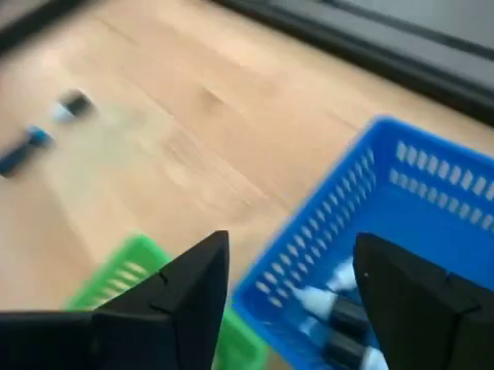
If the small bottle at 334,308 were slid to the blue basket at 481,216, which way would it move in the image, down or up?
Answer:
up
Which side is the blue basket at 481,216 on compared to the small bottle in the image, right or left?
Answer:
right
